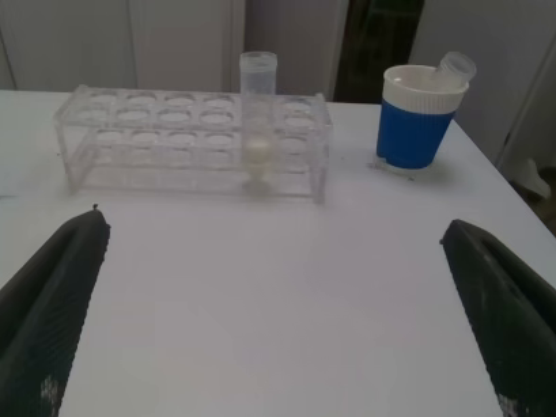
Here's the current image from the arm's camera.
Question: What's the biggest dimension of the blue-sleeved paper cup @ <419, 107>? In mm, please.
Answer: 104 mm

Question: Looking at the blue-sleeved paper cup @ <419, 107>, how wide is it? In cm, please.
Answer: 6.6 cm

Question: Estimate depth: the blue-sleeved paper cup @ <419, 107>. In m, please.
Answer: 0.404 m

